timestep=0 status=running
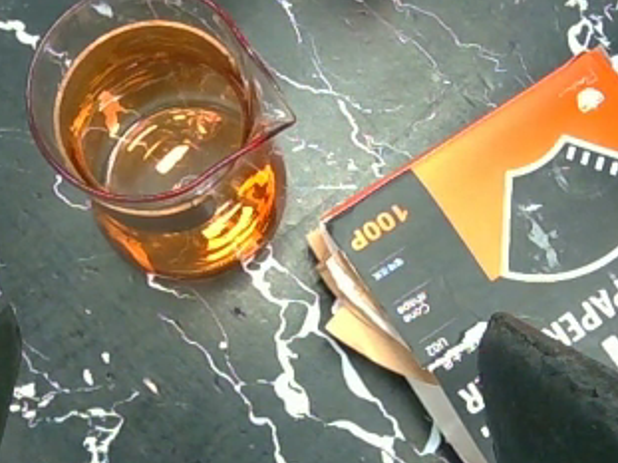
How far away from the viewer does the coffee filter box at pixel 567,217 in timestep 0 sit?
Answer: 309 millimetres
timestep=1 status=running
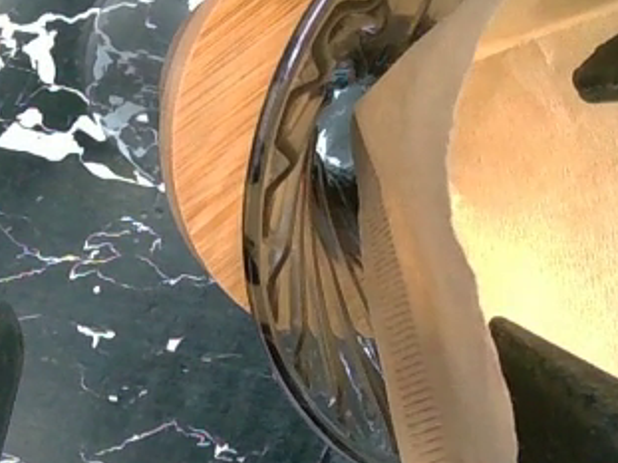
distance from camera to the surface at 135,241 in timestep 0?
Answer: 336 millimetres
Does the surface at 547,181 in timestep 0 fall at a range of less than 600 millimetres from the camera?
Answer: Yes
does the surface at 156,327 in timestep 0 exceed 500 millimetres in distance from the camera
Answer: No
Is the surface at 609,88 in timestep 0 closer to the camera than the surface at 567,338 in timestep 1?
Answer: No
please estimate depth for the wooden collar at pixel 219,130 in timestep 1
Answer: 162 millimetres
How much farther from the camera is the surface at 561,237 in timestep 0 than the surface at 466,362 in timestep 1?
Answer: 197 millimetres
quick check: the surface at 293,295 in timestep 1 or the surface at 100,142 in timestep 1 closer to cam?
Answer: The surface at 293,295 in timestep 1
